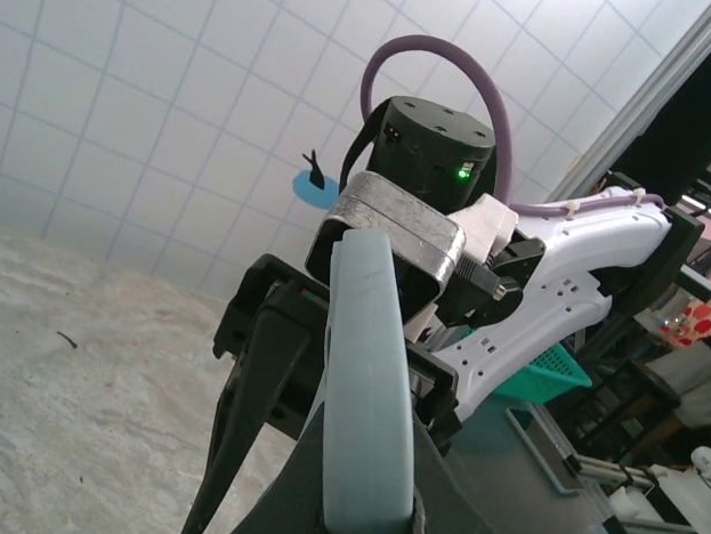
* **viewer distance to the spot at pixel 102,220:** 60.5 cm
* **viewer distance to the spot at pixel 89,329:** 46.5 cm
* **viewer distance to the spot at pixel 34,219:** 58.3 cm
